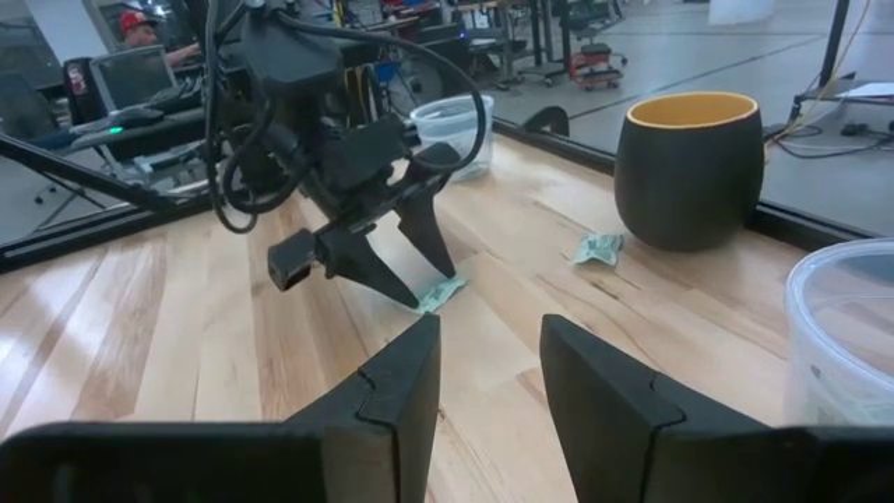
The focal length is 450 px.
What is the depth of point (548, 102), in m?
3.59
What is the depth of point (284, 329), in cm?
37.7
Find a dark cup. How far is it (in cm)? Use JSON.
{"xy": [690, 148], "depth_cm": 30.7}
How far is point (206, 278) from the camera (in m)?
0.48
